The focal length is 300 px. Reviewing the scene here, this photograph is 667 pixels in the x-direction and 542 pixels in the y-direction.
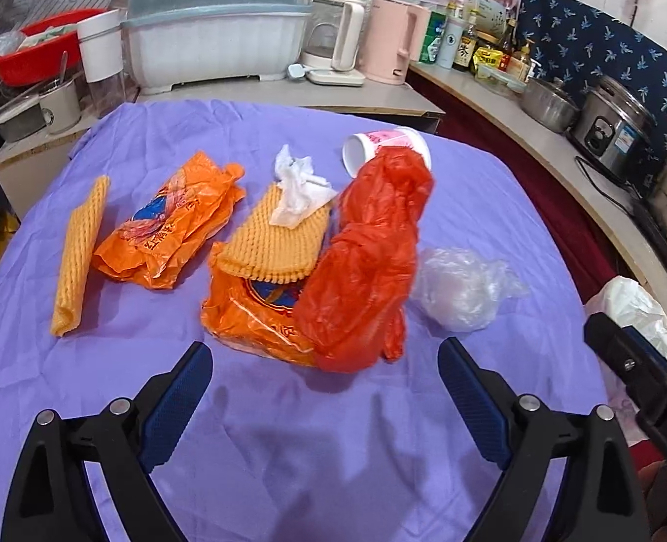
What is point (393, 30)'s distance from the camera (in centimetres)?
57.0

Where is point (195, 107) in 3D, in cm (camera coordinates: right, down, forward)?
(-20.6, -24.2, 37.2)

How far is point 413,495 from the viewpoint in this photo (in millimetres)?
152

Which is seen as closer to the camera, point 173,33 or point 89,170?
point 89,170

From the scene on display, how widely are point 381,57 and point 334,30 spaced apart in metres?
0.159

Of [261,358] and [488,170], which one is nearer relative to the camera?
[261,358]

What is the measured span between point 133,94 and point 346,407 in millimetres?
681

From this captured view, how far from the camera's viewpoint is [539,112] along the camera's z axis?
0.629m

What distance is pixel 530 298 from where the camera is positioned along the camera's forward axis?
27.8cm

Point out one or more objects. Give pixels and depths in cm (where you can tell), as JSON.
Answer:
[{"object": "covered dish rack", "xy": [216, 29], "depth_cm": 40.2}, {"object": "red plastic bag", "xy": [367, 261], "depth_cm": 15.0}, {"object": "purple tablecloth", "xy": [273, 429], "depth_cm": 16.4}, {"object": "crumpled white tissue", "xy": [298, 187], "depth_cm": 26.0}, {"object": "red basin", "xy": [36, 49]}, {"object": "rice cooker", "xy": [618, 128]}]

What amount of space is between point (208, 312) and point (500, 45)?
1.244 metres

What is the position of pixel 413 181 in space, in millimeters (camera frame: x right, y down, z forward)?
(54, -60, 194)

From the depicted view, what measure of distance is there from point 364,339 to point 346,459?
0.290ft

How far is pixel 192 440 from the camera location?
14.8 centimetres

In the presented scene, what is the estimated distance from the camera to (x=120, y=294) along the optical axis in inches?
7.42

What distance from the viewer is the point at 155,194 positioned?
25.7cm

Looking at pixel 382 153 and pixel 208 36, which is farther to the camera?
pixel 208 36

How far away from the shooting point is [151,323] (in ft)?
0.604
